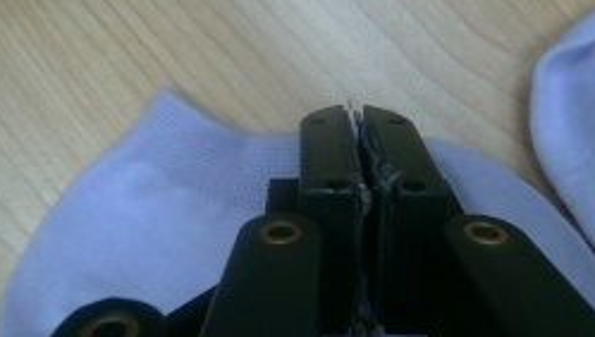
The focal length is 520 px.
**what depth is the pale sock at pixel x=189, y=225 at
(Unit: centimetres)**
Its depth is about 12 centimetres.

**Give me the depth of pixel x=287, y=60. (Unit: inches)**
I'd estimate 5 inches.

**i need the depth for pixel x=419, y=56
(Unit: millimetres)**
That's 133 millimetres.

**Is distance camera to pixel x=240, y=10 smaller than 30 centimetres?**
Yes

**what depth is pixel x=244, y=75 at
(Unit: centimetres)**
About 13 centimetres.

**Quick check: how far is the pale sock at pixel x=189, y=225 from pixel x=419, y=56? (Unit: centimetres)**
approx 7 centimetres

